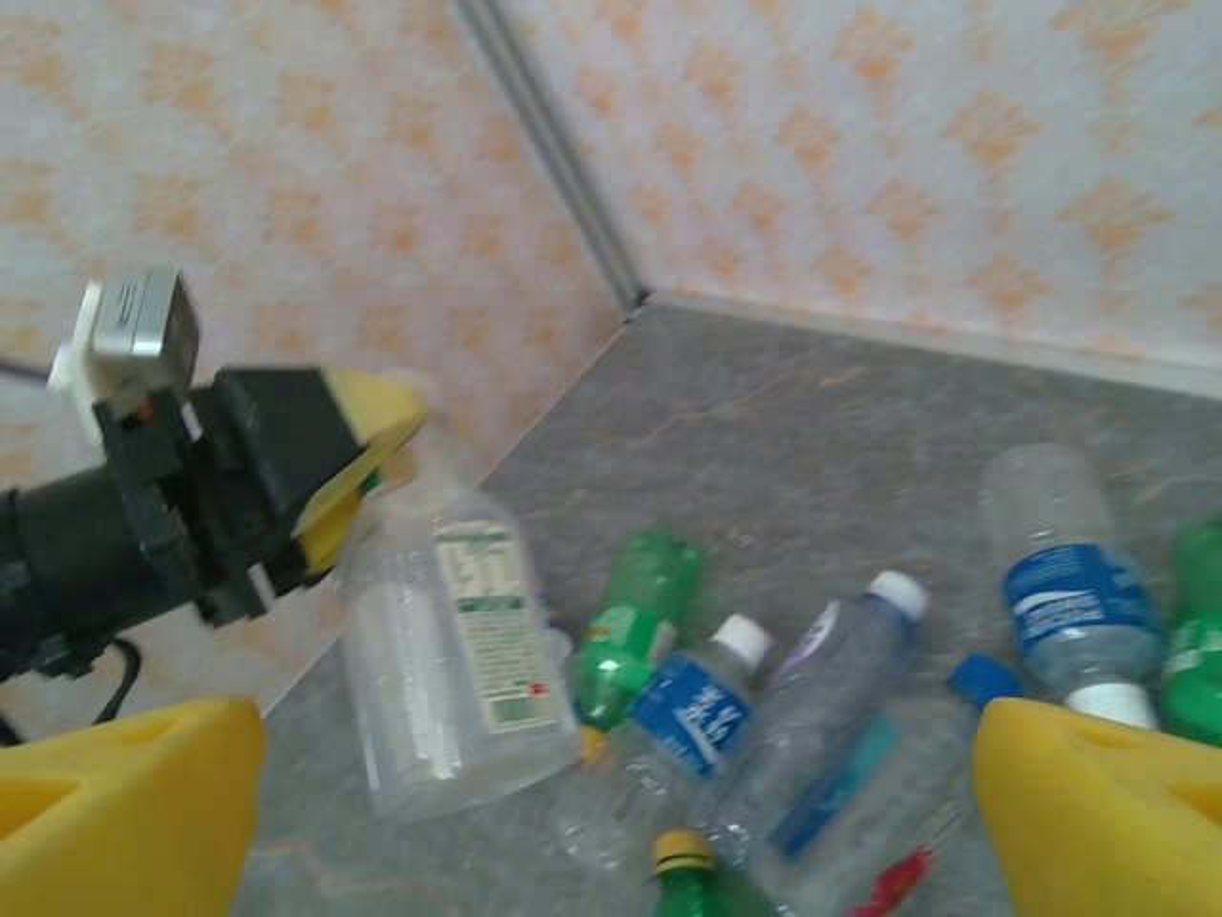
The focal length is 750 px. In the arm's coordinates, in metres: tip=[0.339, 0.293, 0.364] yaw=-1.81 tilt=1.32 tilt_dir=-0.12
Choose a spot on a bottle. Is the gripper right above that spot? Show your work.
Bottle: at (449, 669)
Spot straight below the gripper: below the image
Gap right in the image ≈ -0.099 m
Gap up in the image ≈ 0.085 m
Image right, in the arm's axes = (cos(yaw), sin(yaw)) = (cos(-1.81), sin(-1.81)) = (-0.237, -0.972)
Image up, in the arm's axes = (-sin(yaw), cos(yaw)) = (0.972, -0.237)
Move = gap right × image right + gap up × image up = -0.099 × (-0.237, -0.972) + 0.085 × (0.972, -0.237) = (0.106, 0.076) m
Goal = tip + move = (0.339, 0.293) + (0.106, 0.076) = (0.445, 0.369) m
Distance to move = √(0.106² + 0.076²) = 0.130 m
Lined up (within 0.02 m)? 0.130 ≥ 0.02, so no
